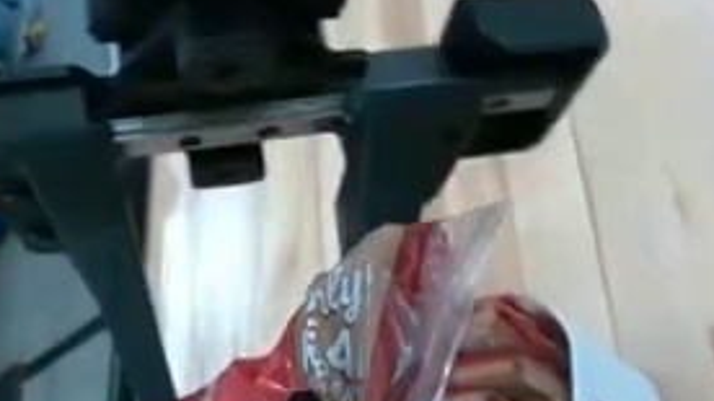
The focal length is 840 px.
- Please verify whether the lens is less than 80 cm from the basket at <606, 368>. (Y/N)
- Y
